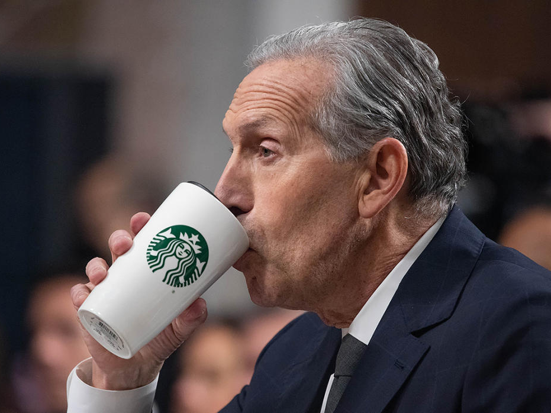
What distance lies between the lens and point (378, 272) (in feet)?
8.93

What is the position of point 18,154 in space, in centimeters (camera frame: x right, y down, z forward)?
(-149, -30, 972)

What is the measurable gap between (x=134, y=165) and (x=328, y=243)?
19.2 ft

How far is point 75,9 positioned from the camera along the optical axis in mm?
9167

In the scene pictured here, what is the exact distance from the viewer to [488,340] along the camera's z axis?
2.28 meters

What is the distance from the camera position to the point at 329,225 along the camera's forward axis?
2614 mm

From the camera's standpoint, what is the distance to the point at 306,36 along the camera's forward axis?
2.76m

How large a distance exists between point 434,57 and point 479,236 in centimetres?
33

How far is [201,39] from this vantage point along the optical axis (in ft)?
28.7

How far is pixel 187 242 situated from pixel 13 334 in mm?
6609

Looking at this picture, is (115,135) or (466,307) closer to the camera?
(466,307)

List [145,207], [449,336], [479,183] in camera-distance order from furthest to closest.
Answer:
[145,207] > [479,183] > [449,336]

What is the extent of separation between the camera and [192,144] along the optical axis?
876 centimetres

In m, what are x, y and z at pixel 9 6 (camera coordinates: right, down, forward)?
(-1.45, -1.09, 9.13)

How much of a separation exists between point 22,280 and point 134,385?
6.48 meters

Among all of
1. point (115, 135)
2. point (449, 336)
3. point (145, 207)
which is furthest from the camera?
point (115, 135)

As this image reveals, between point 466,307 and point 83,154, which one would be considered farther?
point 83,154

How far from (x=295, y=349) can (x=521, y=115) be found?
240 centimetres

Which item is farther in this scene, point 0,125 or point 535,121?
point 0,125

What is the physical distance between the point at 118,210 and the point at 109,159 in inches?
68.4

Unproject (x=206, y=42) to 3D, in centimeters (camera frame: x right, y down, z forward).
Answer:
(-36, -85, 873)

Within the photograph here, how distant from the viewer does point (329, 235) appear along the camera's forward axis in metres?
2.61

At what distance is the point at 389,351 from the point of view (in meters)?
2.52
